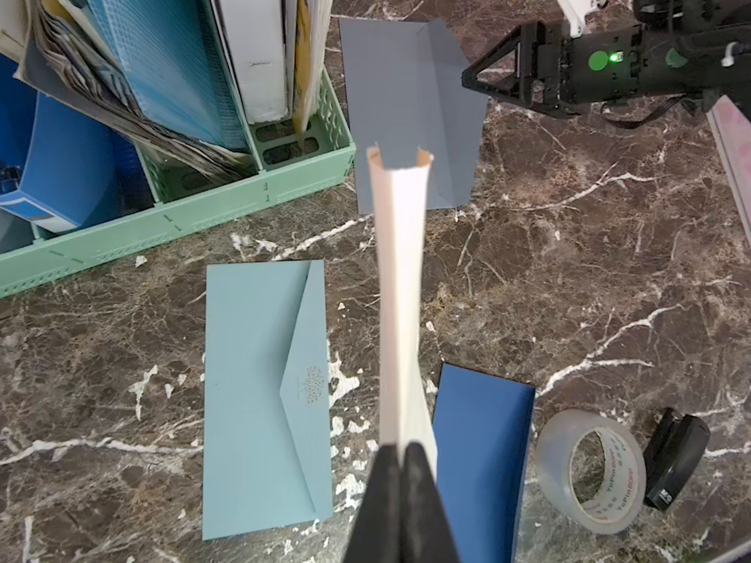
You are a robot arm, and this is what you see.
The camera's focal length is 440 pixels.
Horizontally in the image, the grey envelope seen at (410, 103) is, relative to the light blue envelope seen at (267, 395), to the right.
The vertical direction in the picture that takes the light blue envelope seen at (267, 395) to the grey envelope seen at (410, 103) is up.
